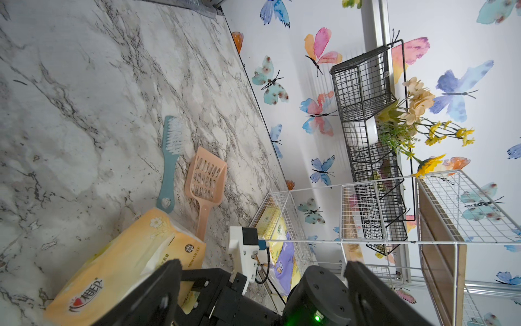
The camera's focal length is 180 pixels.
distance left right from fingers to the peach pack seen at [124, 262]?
Should be 14.5 cm to the left.
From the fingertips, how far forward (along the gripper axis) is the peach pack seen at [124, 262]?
6.6 cm in the pointing direction.
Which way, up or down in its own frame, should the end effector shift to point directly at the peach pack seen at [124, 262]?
Shift down.
